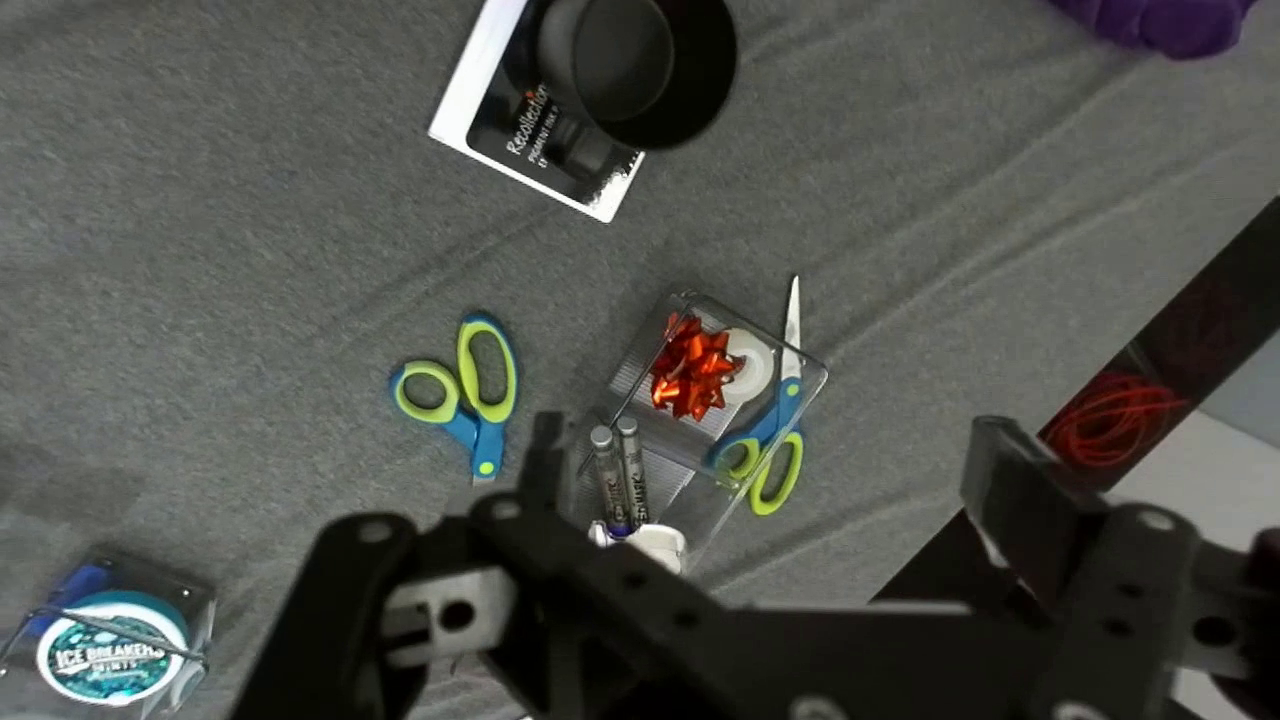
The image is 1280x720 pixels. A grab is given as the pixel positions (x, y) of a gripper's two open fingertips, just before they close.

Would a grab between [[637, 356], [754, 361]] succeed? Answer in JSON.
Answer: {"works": true}

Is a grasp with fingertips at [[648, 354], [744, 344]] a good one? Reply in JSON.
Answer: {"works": true}

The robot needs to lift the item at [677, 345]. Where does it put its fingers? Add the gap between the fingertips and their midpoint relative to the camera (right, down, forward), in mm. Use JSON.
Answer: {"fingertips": [[642, 361], [747, 362]], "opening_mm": 80, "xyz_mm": [40, -2, 509]}

